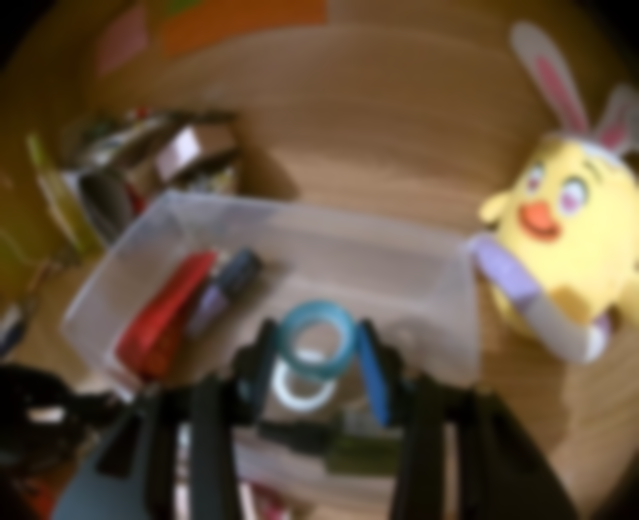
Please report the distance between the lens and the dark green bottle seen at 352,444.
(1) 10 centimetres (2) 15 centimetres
1
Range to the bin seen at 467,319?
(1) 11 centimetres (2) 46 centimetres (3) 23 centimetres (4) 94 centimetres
1
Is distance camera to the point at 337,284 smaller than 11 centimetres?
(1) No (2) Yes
1
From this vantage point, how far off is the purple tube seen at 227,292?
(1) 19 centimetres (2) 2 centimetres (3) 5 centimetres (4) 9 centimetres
1
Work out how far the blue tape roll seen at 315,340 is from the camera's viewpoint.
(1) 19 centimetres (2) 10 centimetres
1
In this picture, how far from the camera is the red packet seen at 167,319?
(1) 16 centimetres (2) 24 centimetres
1
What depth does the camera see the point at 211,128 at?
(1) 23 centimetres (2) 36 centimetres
1
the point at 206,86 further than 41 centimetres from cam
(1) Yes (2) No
2
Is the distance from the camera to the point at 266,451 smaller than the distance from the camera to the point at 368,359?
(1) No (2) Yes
1
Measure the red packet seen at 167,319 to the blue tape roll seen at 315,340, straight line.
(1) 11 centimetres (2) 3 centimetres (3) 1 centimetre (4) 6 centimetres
1
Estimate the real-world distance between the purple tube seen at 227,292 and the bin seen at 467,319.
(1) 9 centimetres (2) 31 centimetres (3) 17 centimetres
3
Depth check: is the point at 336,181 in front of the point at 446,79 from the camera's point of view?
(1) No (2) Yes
1
